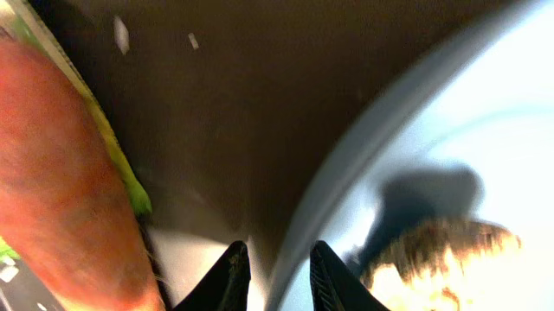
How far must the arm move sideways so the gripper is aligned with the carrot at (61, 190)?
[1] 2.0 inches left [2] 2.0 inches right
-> 1
